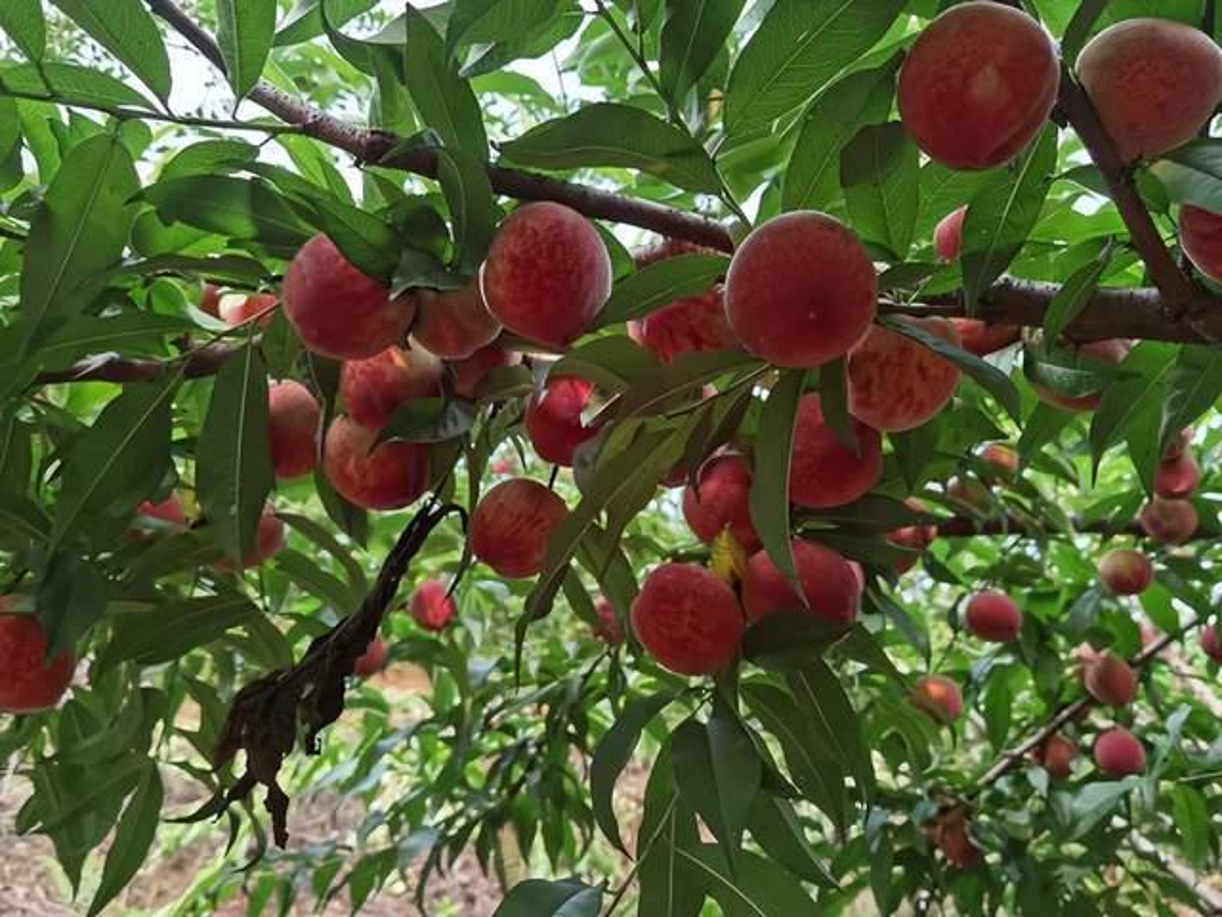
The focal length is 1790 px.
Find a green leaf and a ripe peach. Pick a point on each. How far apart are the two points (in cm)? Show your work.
Green leaf: at (617, 146), depth ≈ 84.0 cm
Ripe peach: at (800, 291), depth ≈ 77.7 cm
Gap in the image plane ≈ 10.9 cm
Depth gap = 84.0 - 77.7 = 6.3 cm
Distance = √(gap in the image plane² + depth gap²) = √(10.9² + 6.3²) = 12.6 cm
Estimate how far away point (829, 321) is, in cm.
78.9
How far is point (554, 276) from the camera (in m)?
0.834
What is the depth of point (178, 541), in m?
1.106
